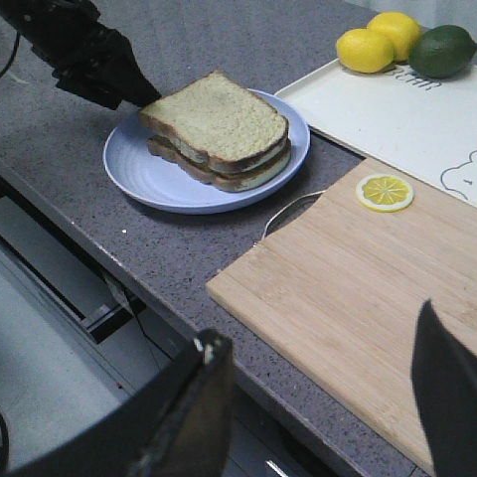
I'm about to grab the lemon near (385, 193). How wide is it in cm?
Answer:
5.8 centimetres
